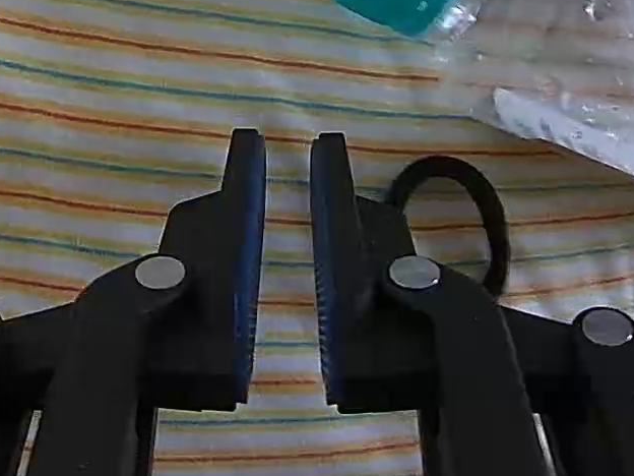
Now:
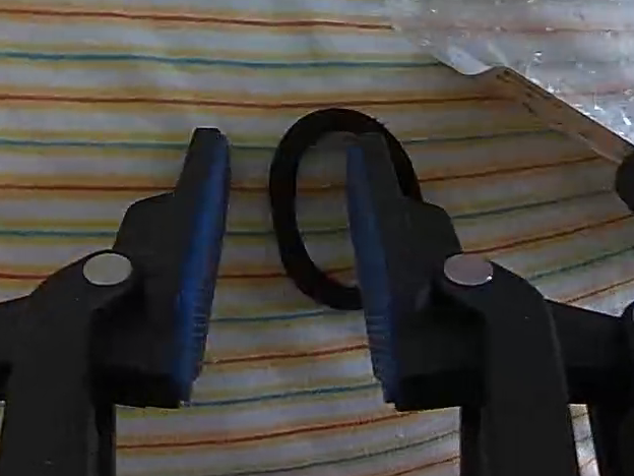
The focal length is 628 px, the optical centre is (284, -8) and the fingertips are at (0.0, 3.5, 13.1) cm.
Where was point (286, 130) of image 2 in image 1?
[398, 173]
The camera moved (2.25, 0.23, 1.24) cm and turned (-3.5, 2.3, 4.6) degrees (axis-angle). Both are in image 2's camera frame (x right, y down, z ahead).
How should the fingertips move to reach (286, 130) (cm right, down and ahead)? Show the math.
Match in image 1: (398, 173)
Lens distortion: small
With the camera's turn undone = (398, 173) rotated by (3.5, -2.3, -4.6) degrees = (383, 123)
Shift in x = 383 - 286 = 97 px
Pixels from centre = 383 - 284 = 99 px
Depth = (focal length * move right - pixels from centre * move ahead) / shift = (628 * 2.25 - 99 * 1.24) / 97 = (1413 - 122.76) / 97 = 1290.24 / 97 = 13.3 cm
Right of the camera = (x - centre x) * depth / focal length = (286 - 284) * 13.3 / 628 = 0.0 cm
Down from the camera = (y - centre y) * depth / focal length = (130 - (-8)) * 13.3 / 628 = 2.9 cm
Offset = (right, down, depth) - fingertips = (0.0, 2.9, 13.3) - (0.0, 3.5, 13.1) = (0.0, -0.6, 0.2) cm
Would the fingertips close on that exact spot? yes
